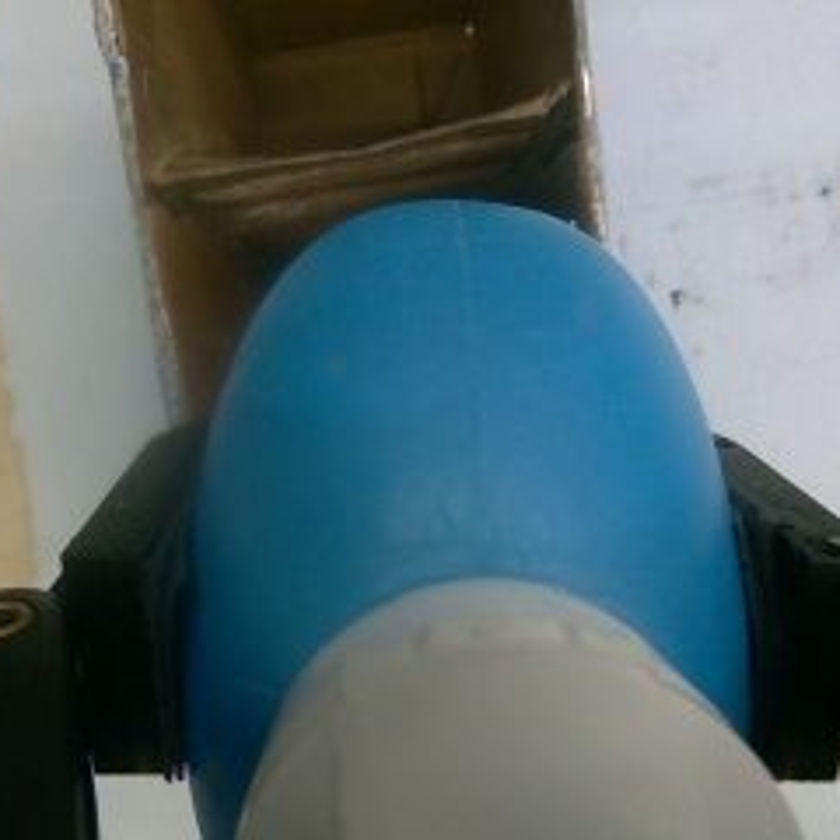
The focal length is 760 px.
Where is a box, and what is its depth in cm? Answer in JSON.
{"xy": [313, 113], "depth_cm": 32.8}
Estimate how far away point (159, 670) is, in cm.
7.6
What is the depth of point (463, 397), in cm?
7.6
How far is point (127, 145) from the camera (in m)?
0.176
